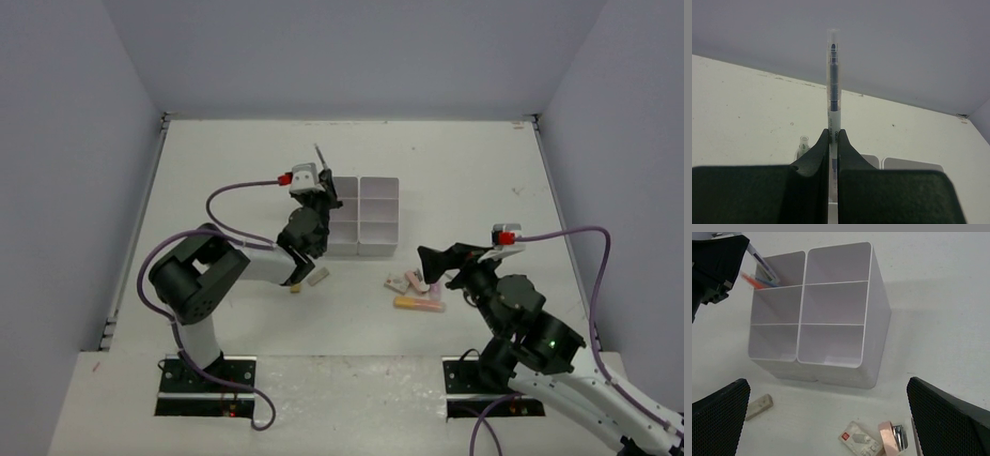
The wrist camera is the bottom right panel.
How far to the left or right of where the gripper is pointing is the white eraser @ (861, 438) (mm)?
About 39 mm to the right.

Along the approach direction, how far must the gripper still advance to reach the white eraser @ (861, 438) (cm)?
Around 4.6 cm forward.

